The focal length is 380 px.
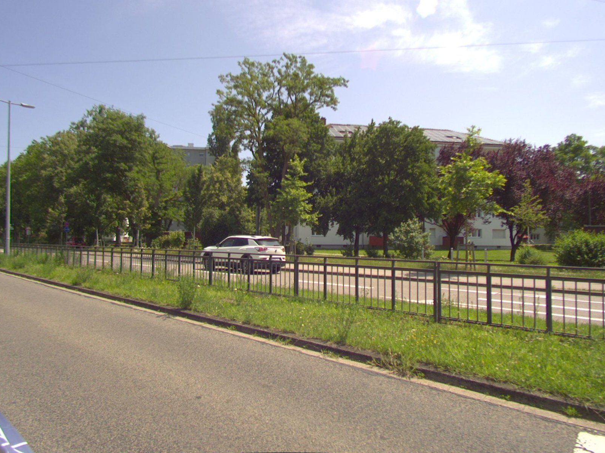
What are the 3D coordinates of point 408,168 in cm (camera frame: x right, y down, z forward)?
(715, -382, 2582)

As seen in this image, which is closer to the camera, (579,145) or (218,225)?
(218,225)

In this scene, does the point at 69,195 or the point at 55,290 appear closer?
the point at 55,290

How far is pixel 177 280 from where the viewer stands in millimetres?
10325

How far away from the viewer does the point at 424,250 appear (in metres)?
23.6

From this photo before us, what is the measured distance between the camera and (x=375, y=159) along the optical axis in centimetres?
2811

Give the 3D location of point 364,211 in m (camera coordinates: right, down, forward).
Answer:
(4.30, -1.00, 26.42)

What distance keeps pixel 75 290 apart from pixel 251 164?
62.4 ft

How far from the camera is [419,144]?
26892mm

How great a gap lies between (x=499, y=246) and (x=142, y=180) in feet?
155

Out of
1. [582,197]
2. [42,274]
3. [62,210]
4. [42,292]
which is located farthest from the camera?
[62,210]

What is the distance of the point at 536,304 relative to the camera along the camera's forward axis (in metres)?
8.69

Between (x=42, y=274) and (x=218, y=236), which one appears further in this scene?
(x=218, y=236)

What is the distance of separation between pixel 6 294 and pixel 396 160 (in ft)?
78.3

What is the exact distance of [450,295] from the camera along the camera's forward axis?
10.4 m

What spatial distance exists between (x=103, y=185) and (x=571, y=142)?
6735 centimetres

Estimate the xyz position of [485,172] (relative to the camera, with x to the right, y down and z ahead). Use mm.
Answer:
(7158, -2064, 15053)

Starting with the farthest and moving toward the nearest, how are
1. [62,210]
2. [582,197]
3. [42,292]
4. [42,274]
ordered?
1. [62,210]
2. [582,197]
3. [42,274]
4. [42,292]

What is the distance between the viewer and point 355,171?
99.1ft

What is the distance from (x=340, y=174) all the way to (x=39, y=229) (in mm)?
46408

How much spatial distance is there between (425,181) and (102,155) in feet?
113

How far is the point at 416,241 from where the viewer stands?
23.2 metres

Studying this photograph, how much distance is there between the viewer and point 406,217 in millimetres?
26309
